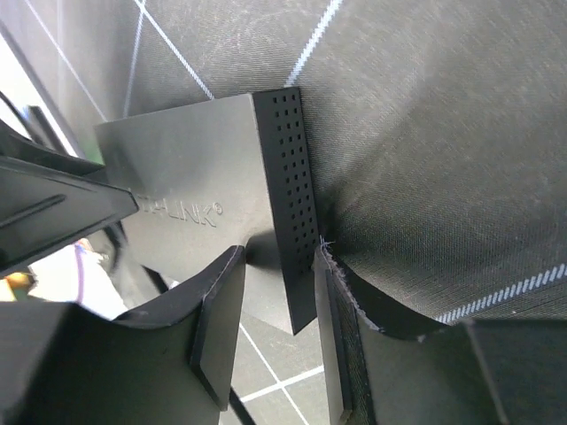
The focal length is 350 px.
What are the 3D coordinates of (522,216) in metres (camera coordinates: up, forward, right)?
(-0.001, 0.094, 0.065)

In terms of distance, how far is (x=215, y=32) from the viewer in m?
0.15

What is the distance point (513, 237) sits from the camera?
0.319ft

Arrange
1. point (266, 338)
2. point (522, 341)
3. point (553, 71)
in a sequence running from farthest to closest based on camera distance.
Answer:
point (266, 338) → point (553, 71) → point (522, 341)

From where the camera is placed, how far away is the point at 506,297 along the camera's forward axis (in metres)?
0.10

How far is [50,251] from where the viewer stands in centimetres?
17.8

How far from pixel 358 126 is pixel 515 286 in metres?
0.07

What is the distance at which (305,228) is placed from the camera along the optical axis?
0.14m

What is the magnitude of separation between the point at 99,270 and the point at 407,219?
40.1 cm

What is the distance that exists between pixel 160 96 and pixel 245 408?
0.24 metres

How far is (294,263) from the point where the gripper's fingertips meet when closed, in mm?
12

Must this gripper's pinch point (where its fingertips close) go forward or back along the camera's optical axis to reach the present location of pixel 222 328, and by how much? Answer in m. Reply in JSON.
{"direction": "back", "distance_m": 0.053}

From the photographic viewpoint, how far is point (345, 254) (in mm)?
143

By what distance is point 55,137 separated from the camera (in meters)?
0.36

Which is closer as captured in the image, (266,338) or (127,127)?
(127,127)

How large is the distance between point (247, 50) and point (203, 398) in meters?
0.13

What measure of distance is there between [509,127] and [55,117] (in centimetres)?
40.1

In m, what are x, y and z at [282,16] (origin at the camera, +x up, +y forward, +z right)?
(0.071, 0.126, -0.001)

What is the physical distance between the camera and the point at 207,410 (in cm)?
8.4

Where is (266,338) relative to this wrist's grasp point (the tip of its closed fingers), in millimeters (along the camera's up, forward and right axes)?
(-59, 62, -9)

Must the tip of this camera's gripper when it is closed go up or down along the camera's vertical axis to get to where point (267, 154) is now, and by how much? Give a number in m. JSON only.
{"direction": "up", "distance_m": 0.038}

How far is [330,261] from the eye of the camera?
0.404 ft

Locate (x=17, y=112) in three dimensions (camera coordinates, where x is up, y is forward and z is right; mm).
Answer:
(109, 376, -293)

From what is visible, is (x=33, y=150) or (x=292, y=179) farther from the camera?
(x=33, y=150)

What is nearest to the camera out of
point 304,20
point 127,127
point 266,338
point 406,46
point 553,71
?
point 553,71

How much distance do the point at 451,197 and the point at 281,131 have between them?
62 millimetres

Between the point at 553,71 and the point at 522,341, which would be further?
the point at 553,71
